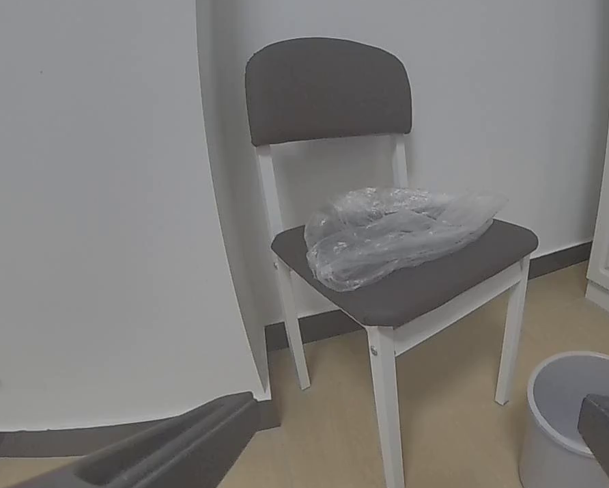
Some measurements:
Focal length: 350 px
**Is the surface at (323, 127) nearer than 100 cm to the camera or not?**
yes

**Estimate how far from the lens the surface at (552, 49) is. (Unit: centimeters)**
That's 83.4 cm.

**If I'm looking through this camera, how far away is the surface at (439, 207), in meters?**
Its depth is about 0.595 m.

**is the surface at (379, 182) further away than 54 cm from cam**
yes

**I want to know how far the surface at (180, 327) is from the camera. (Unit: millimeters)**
The depth is 683 mm.

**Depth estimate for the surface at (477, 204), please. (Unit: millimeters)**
About 587 mm from the camera.

